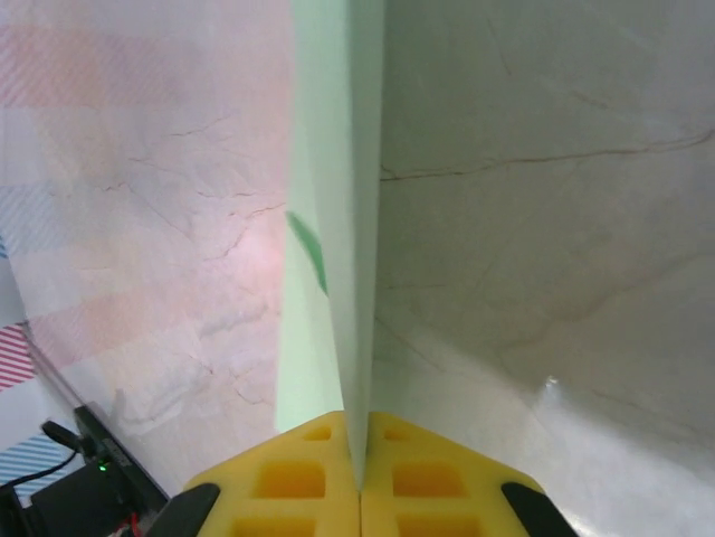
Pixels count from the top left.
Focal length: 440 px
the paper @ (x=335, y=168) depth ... 120 millimetres
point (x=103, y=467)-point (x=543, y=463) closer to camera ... point (x=543, y=463)
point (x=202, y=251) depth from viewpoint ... 184 millimetres
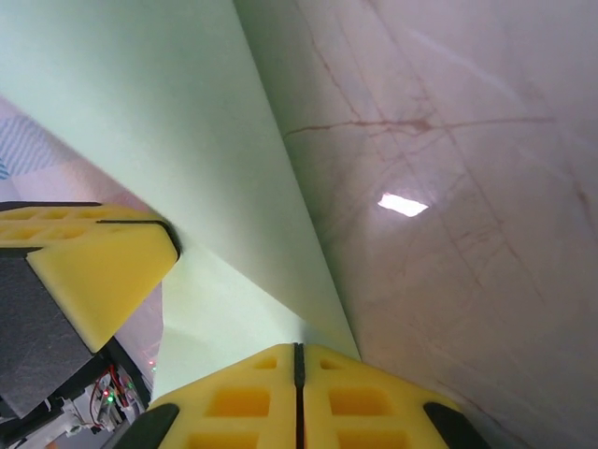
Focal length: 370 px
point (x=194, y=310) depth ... 144 millimetres
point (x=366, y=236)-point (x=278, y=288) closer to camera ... point (x=366, y=236)
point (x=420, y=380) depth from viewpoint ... 67 millimetres
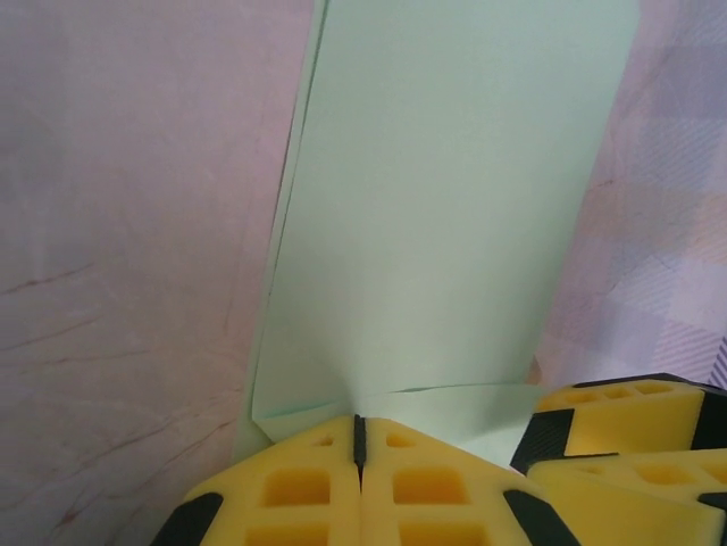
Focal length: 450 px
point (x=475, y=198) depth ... 103 millimetres
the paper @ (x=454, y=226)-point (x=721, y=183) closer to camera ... the paper @ (x=454, y=226)
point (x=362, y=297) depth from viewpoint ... 86 millimetres
